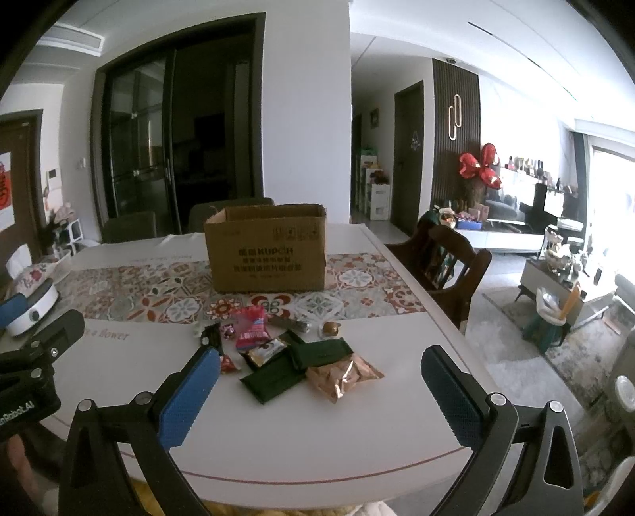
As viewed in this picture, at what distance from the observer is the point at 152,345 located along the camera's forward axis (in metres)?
0.325

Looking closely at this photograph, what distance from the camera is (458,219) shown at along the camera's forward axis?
2.170 m

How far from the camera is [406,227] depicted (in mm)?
3171

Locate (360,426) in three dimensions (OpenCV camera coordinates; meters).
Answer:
(0.043, 0.169, 0.230)

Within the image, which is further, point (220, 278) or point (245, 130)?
point (245, 130)

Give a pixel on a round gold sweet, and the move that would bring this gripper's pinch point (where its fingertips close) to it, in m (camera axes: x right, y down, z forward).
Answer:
[331, 328], offset (0.014, 0.047, 0.239)

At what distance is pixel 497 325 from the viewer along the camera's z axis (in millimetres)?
1430

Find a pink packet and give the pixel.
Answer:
(251, 328)

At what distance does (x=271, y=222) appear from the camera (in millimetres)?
416

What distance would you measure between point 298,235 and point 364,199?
144.78 inches

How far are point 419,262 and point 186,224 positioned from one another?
171.1cm

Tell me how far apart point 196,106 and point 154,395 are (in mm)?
1997

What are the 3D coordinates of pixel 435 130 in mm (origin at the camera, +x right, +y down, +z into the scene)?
(1222, -1533, 2099)

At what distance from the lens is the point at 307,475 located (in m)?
0.178

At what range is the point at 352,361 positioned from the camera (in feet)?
0.894

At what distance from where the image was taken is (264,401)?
0.253m

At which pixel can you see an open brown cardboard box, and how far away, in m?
[267,250], 0.438 m

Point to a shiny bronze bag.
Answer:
[343, 375]

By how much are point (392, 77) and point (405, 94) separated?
360mm

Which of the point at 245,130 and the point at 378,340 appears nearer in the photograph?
the point at 378,340

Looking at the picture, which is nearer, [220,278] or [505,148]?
[220,278]
